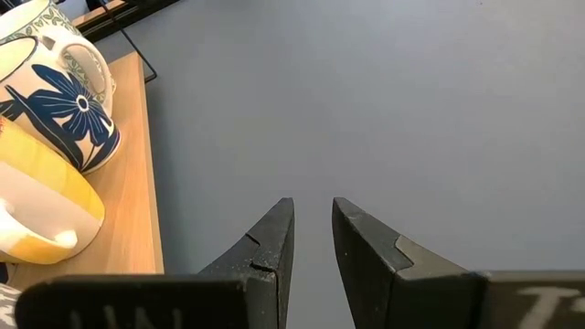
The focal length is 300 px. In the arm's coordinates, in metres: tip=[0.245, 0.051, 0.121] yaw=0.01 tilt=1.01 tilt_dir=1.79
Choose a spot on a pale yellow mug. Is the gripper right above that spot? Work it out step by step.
Pale yellow mug: pixel (37, 206)
Going straight down, the gripper lands at: (365, 295)
Error right in the picture: about -0.202 m
Error up in the picture: about 0.045 m
Picture right, in the arm's axes = (cos(yaw), sin(yaw)) = (cos(0.01), sin(0.01)) = (1.000, 0.010)
Picture up, in the arm's axes = (-sin(yaw), cos(yaw)) = (-0.010, 1.000)
Move = error right * picture right + error up * picture up = -0.202 * (1.000, 0.010) + 0.045 * (-0.010, 1.000) = (-0.202, 0.043) m
New position = tip + move = (0.245, 0.051) + (-0.202, 0.043) = (0.043, 0.094) m
Distance to move = sqrt((-0.202)^2 + 0.043^2) = 0.207 m
Lined up (within 0.02 m)? 0.207 >= 0.02, so no
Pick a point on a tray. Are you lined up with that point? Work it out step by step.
Tray: pixel (137, 183)
Going straight down, the gripper lands at: (365, 295)
Error right in the picture: about -0.184 m
Error up in the picture: about 0.094 m
Picture right, in the arm's axes = (cos(yaw), sin(yaw)) = (cos(0.01), sin(0.01)) = (1.000, 0.010)
Picture up, in the arm's axes = (-sin(yaw), cos(yaw)) = (-0.010, 1.000)
Move = error right * picture right + error up * picture up = -0.184 * (1.000, 0.010) + 0.094 * (-0.010, 1.000) = (-0.185, 0.092) m
New position = tip + move = (0.245, 0.051) + (-0.185, 0.092) = (0.060, 0.143) m
Distance to move = sqrt((-0.185)^2 + 0.092^2) = 0.207 m
Lined up (within 0.02 m)? 0.207 >= 0.02, so no
